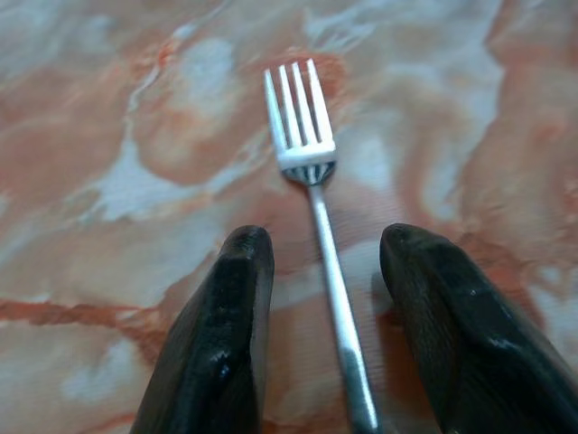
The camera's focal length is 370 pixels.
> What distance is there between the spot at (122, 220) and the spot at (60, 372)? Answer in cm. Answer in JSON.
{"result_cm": 5.7}
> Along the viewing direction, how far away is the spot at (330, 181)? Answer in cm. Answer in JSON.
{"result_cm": 14.2}
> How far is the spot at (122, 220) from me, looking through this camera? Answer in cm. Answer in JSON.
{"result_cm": 14.7}
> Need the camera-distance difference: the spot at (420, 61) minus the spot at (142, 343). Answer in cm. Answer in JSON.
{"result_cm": 5.6}
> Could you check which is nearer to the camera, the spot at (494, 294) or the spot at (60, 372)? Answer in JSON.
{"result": "spot at (494, 294)"}
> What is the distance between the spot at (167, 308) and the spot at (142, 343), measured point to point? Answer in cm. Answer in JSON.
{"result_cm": 1.3}
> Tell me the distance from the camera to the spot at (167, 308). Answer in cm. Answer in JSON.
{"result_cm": 12.4}
